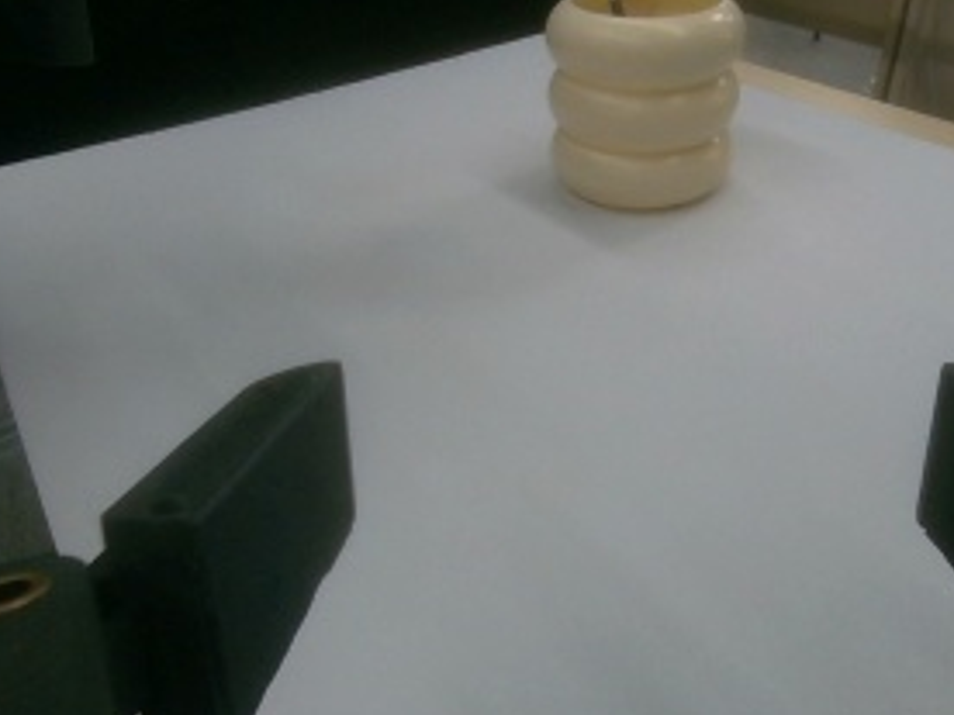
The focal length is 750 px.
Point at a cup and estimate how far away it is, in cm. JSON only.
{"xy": [648, 94], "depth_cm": 36.4}
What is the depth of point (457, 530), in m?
0.240
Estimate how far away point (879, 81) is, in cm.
166.7
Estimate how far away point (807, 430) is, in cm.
27.3
